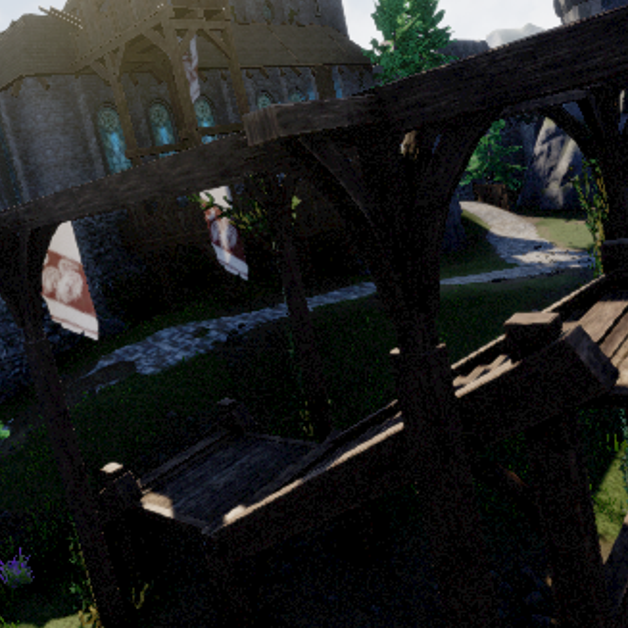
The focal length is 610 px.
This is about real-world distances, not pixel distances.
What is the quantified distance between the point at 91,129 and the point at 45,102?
2.18 m

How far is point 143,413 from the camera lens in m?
16.1

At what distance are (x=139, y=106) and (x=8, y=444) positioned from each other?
17.2 m

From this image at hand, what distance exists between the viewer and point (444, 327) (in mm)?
22951

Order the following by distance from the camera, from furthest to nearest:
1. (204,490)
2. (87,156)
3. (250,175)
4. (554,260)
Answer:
(554,260)
(87,156)
(250,175)
(204,490)

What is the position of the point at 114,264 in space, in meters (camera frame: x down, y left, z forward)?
(-2.23, 8.73, 25.57)

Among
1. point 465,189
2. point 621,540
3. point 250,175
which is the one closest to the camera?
point 621,540

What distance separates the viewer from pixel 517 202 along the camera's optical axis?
57.6 metres

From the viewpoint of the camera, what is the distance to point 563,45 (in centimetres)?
340

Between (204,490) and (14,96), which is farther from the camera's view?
(14,96)

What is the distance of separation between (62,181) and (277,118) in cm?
2435

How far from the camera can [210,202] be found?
11.2m

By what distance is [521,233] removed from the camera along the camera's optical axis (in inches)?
1732

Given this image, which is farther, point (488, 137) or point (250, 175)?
point (488, 137)

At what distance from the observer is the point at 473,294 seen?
26.5 m

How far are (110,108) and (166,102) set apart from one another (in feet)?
10.8

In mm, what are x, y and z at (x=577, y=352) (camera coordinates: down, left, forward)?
(270, -2033, 5211)

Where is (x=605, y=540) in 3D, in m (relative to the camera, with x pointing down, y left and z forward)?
(3.90, -5.00, 11.91)

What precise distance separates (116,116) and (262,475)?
21.6 m

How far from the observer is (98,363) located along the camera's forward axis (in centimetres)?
1980

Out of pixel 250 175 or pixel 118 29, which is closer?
pixel 250 175

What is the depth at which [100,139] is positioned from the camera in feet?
86.1

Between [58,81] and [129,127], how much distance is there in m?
4.38
